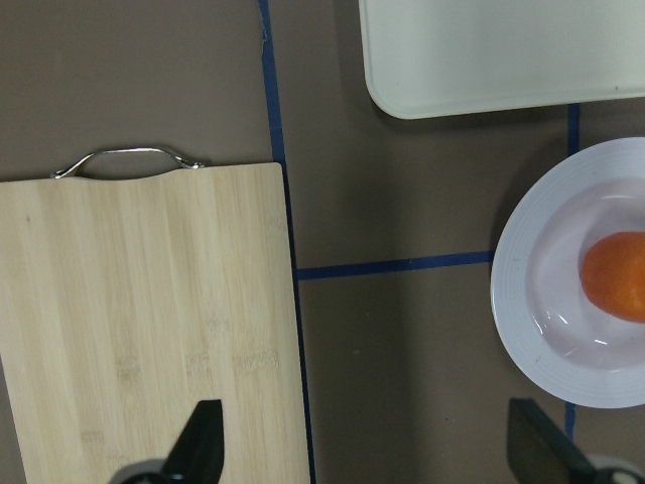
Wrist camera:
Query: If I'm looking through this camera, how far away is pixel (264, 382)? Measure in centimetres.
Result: 38.7 centimetres.
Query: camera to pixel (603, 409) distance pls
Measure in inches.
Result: 16.8 inches.
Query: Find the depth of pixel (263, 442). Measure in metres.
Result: 0.396 metres.
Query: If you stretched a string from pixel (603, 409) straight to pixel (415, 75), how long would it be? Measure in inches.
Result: 13.6 inches.
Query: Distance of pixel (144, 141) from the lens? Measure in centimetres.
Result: 36.3 centimetres.
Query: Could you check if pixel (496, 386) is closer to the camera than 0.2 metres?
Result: No.
